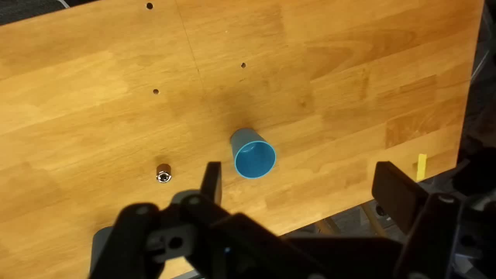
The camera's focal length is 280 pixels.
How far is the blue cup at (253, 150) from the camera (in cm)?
54.3
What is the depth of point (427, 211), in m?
0.104
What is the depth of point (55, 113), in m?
0.467
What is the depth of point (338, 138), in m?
0.636
